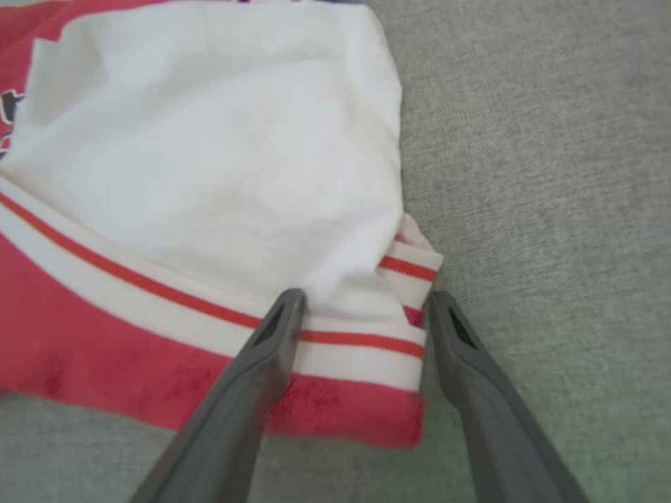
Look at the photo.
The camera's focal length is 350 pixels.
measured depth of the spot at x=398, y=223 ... 92 mm
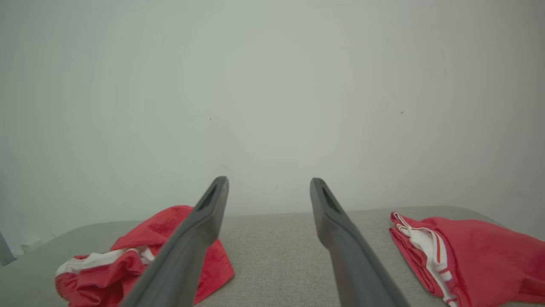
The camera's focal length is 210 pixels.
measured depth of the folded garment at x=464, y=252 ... 272 mm
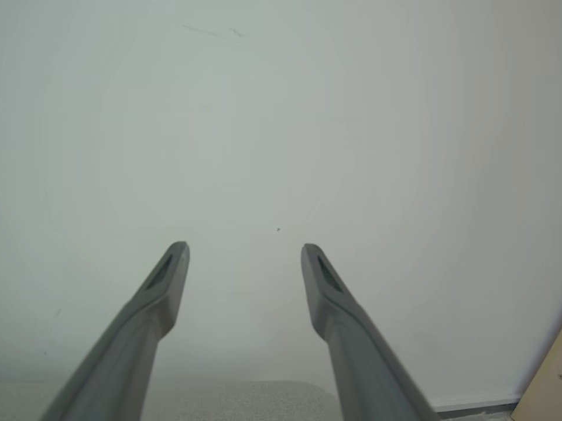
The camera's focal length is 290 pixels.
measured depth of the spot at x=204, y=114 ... 462 mm
